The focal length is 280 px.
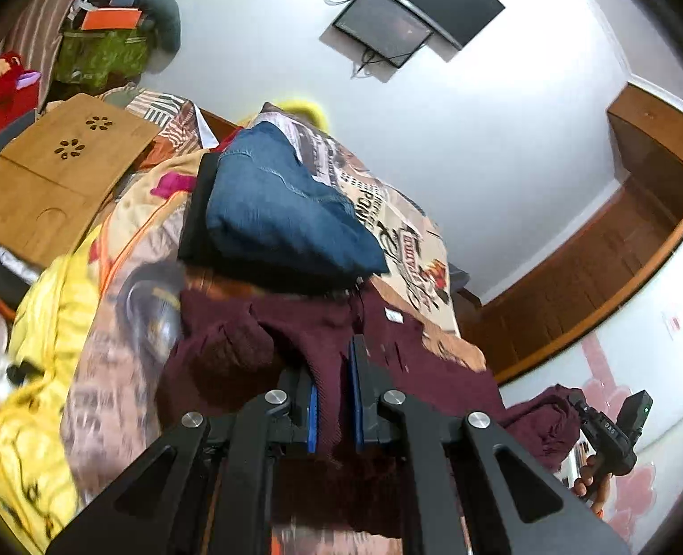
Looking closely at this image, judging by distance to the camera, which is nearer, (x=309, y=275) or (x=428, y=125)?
(x=309, y=275)

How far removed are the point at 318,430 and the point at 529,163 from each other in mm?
1947

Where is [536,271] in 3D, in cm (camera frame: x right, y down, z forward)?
(165.1, -5.1, 189.3)

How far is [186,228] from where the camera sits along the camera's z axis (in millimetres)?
309

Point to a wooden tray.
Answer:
(54, 175)

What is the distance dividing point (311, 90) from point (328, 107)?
12.9 centimetres

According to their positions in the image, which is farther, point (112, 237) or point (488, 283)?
point (488, 283)

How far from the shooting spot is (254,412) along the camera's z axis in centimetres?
6.9

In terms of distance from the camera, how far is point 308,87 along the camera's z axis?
1124 mm

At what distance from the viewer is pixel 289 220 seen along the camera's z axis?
0.927 ft

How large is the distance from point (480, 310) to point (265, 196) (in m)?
2.45

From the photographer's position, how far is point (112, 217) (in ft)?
0.98

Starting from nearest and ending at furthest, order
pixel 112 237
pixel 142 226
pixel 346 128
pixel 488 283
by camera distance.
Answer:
pixel 112 237, pixel 142 226, pixel 346 128, pixel 488 283

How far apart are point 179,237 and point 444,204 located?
1.64m

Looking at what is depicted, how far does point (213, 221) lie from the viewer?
0.24 m

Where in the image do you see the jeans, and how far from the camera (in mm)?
[274, 215], 272 mm

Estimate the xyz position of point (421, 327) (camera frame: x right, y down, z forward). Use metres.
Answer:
(0.149, 0.092, 0.489)

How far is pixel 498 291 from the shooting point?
217.4 centimetres

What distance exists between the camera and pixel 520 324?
1.84m

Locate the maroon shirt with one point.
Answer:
[255,344]
